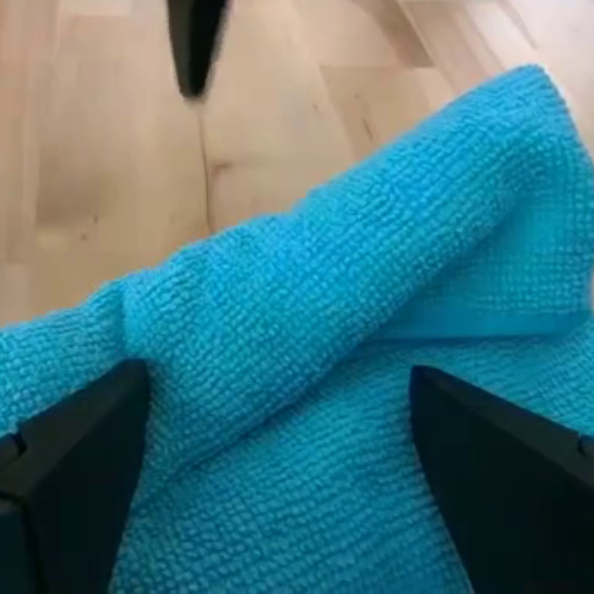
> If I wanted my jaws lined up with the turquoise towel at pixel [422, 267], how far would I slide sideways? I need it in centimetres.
2.7 to the right
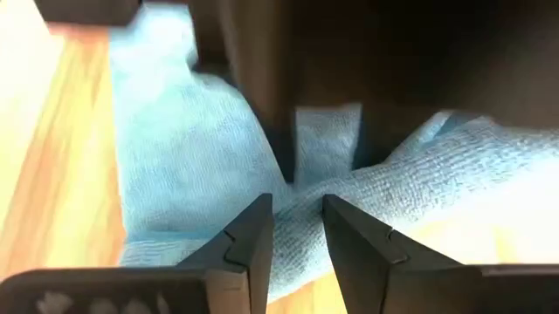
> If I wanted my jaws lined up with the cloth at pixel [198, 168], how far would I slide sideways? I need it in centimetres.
5.2 to the left
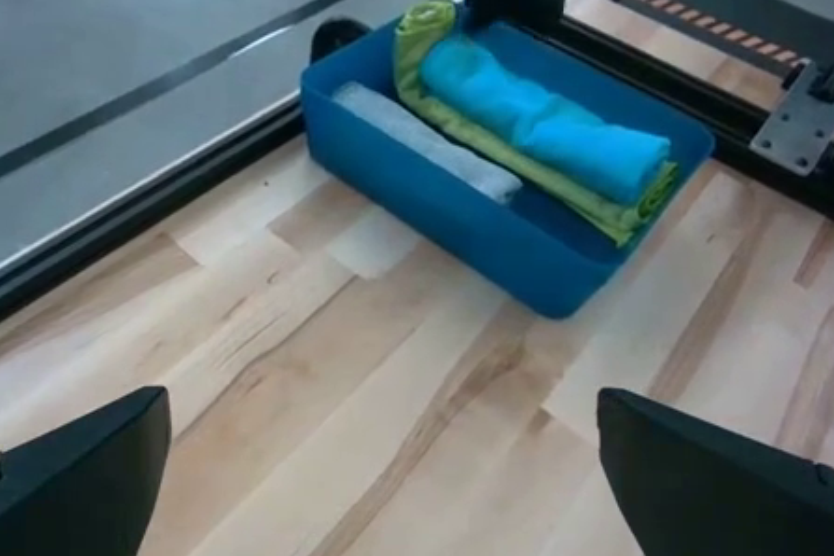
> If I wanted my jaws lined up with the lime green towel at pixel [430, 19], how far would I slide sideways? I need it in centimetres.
6.4 to the right
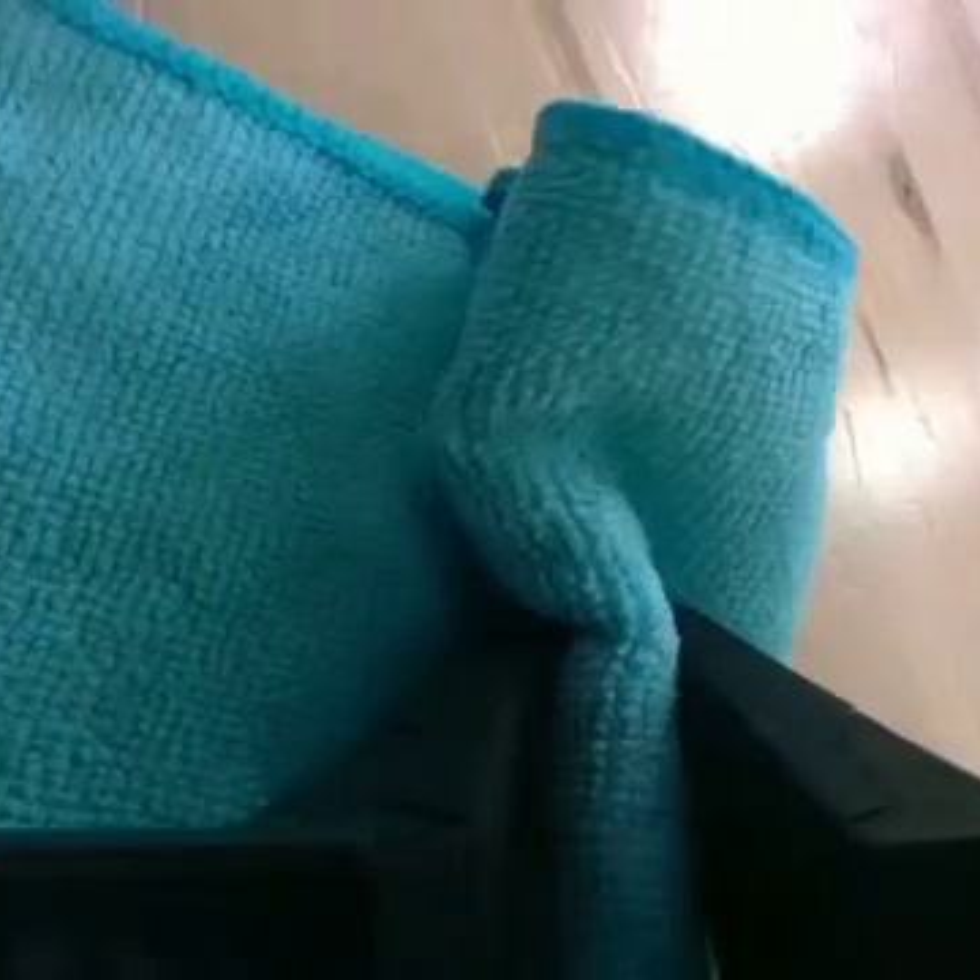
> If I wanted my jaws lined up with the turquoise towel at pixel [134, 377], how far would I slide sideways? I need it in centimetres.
5.9 to the left
